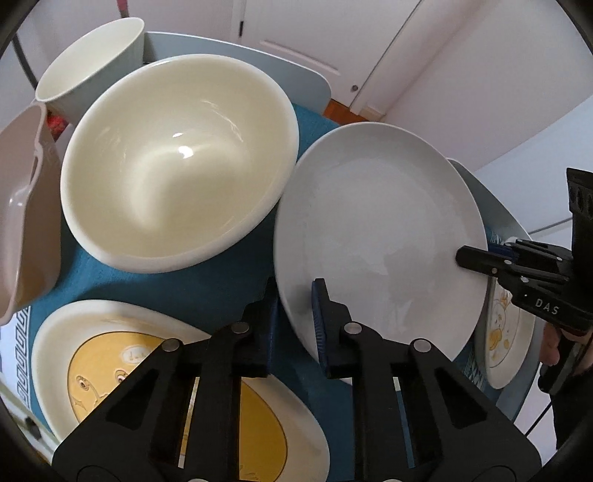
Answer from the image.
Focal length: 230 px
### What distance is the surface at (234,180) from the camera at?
Looks like 0.128 m.

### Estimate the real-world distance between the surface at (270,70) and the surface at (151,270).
0.160 m

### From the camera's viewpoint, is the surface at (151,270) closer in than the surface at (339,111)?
Yes

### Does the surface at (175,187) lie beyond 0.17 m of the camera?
No

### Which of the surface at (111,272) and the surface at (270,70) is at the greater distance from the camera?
The surface at (270,70) sits farther back.

